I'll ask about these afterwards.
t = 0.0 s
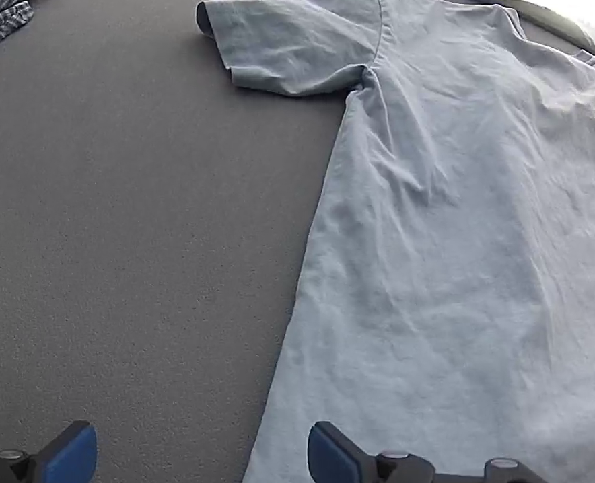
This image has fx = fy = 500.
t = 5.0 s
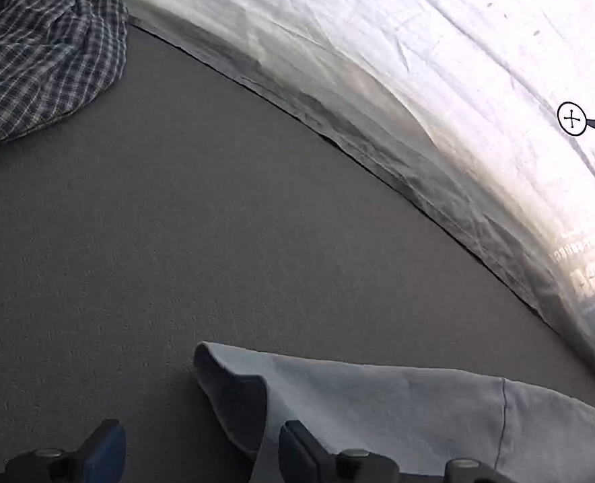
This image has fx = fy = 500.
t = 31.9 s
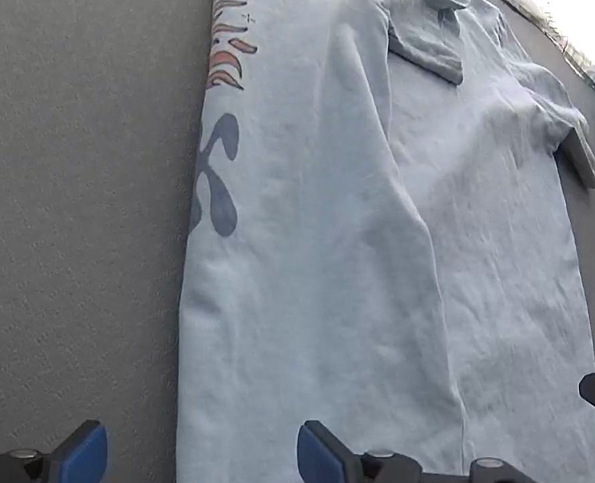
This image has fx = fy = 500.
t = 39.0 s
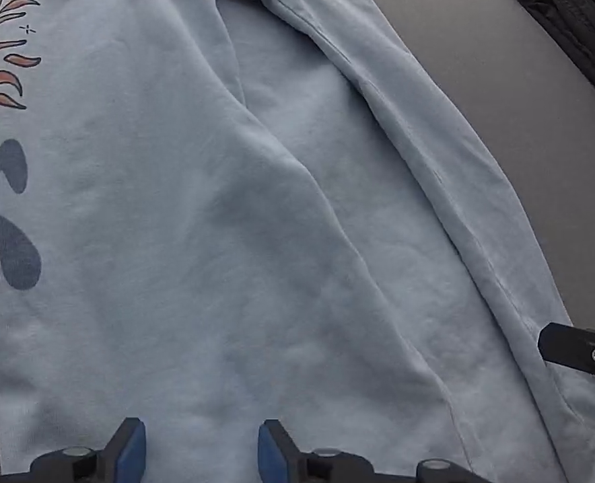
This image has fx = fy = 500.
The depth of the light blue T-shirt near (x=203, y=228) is 18.9 cm.
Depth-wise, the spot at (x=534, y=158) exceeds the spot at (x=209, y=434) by 20.2 cm.
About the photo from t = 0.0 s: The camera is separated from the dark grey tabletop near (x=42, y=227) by 29.7 cm.
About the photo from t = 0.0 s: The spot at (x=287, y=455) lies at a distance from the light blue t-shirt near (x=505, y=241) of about 22.0 cm.
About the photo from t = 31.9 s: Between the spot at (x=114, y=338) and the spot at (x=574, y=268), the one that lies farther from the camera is the spot at (x=574, y=268).
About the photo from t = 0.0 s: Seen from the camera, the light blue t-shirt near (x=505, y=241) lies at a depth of 34.8 cm.
